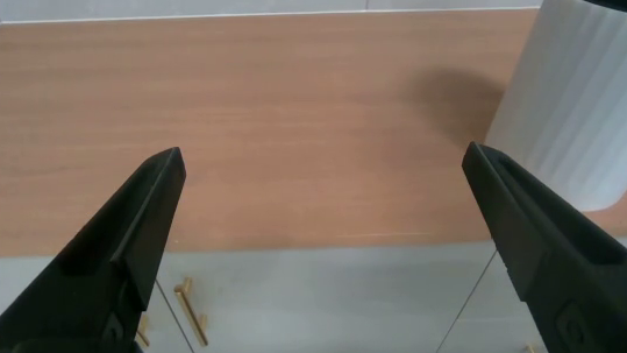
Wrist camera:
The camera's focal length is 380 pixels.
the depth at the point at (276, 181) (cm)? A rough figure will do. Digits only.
42
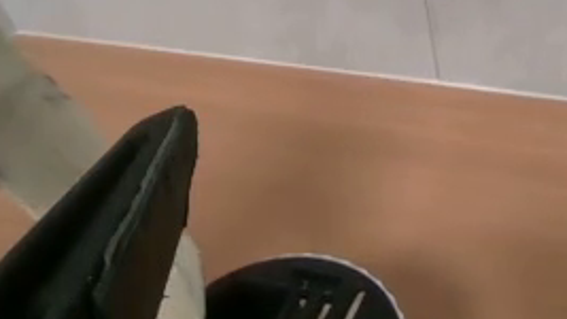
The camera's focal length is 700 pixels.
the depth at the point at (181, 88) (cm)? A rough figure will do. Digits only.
99
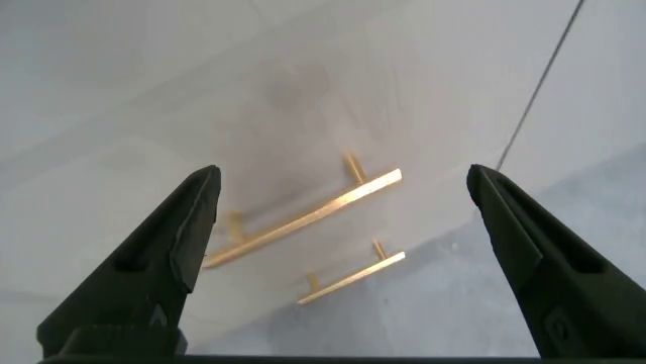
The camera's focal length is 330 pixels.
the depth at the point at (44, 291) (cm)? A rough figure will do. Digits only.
24
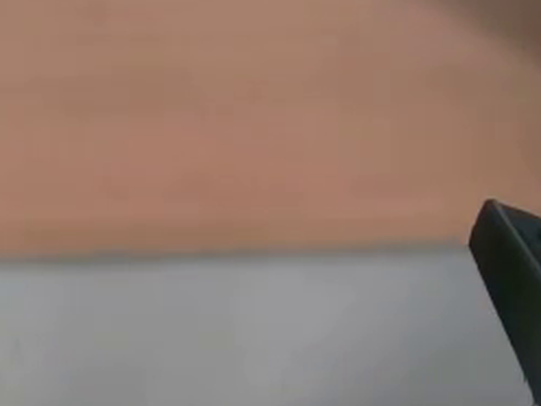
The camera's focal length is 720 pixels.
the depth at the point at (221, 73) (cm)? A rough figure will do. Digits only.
38
